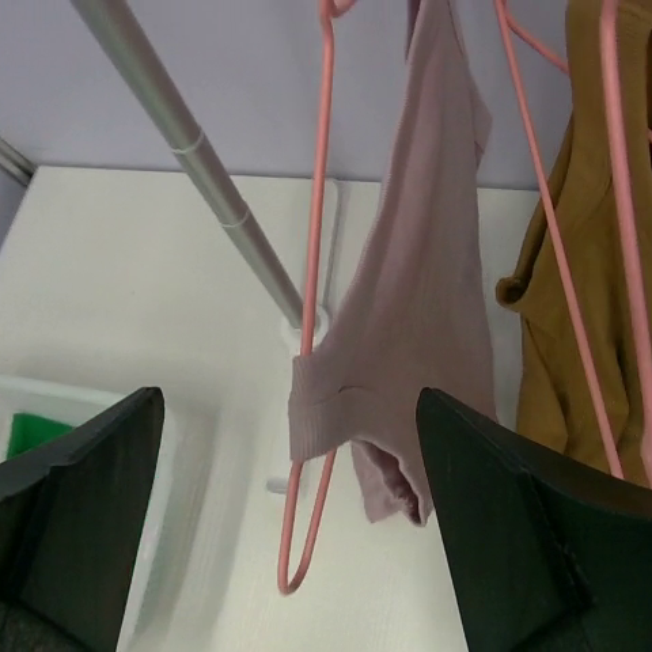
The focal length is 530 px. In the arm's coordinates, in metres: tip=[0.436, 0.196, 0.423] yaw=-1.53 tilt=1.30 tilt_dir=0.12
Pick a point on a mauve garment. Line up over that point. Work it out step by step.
Mauve garment: pixel (408, 332)
Going straight down, the gripper lands at: (403, 497)
Gap right in the picture ≈ 0.023 m
Gap up in the picture ≈ 0.075 m
Picture right, in the arm's axes = (cos(yaw), sin(yaw)) = (cos(-1.53), sin(-1.53)) = (0.041, -0.999)
Picture up, in the arm's axes = (-sin(yaw), cos(yaw)) = (0.999, 0.041)
Move = gap right * picture right + gap up * picture up = 0.023 * (0.041, -0.999) + 0.075 * (0.999, 0.041) = (0.076, -0.020) m
Goal = tip + move = (0.436, 0.196) + (0.076, -0.020) = (0.512, 0.176) m
Length of the move = sqrt(0.076^2 + (-0.020)^2) = 0.079 m
Lined up already (within 0.02 m)? 0.079 >= 0.02, so no
